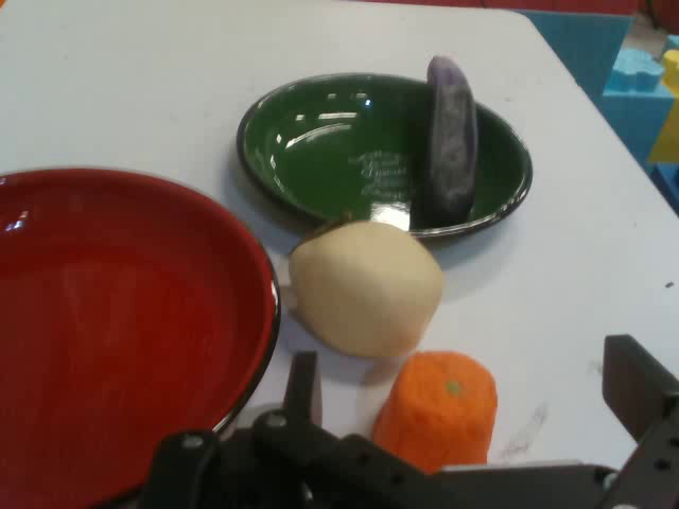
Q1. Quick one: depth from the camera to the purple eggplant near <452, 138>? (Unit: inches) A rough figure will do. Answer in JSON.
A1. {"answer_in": 19}

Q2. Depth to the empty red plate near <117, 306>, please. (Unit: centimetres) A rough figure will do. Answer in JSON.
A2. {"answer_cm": 38}

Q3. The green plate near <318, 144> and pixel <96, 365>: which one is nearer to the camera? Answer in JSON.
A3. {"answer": "pixel <96, 365>"}

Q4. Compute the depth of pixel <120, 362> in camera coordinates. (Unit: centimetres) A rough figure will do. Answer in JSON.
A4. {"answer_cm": 35}

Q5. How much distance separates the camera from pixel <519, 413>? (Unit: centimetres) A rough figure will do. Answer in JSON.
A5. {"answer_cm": 36}

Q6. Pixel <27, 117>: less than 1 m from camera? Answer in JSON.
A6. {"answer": true}

